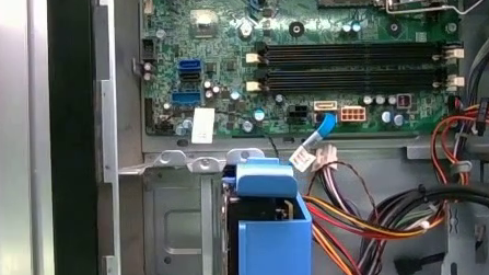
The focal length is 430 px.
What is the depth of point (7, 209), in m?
0.362
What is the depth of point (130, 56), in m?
0.310
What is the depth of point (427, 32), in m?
0.334
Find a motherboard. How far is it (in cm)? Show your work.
Pixel: (293, 4)
Opposite edges: (142, 12), (462, 12)
Span in pixels = 462 − 142 = 320 px
True span ≈ 24.6 cm
Distance from the camera = focal length × true span / span in pixels = 430 × 24.6 / 320 = 33.1 cm
